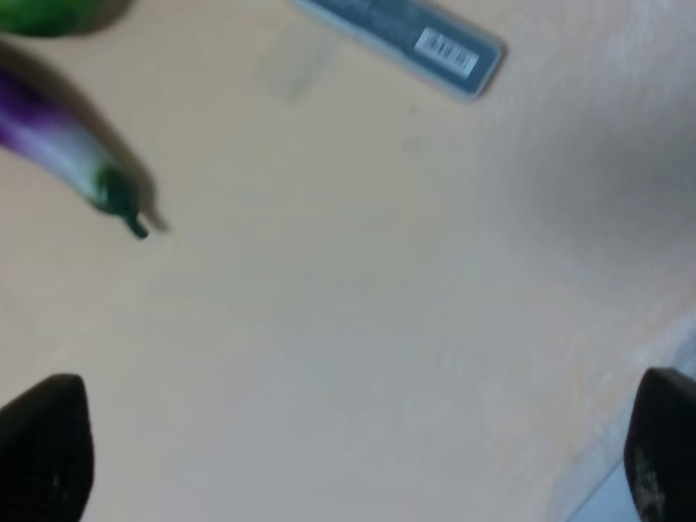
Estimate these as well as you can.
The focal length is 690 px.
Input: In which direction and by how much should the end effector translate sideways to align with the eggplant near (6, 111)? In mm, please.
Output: That's 176 mm to the left.
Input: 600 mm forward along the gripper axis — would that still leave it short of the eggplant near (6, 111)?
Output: no
